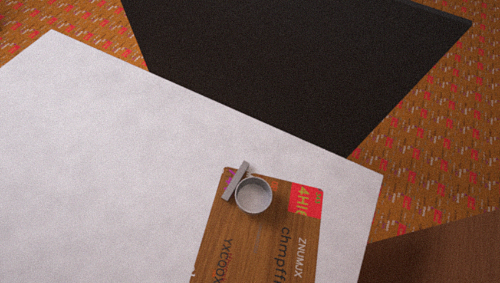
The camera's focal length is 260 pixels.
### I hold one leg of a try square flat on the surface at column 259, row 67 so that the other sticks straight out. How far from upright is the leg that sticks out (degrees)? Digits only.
90

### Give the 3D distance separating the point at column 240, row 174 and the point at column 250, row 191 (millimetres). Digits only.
47

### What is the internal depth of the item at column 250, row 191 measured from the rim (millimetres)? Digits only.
37

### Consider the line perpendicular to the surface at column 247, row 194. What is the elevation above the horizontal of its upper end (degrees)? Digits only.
90

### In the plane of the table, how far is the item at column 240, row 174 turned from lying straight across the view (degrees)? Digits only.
61

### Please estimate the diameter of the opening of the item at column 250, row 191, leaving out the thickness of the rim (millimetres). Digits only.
79

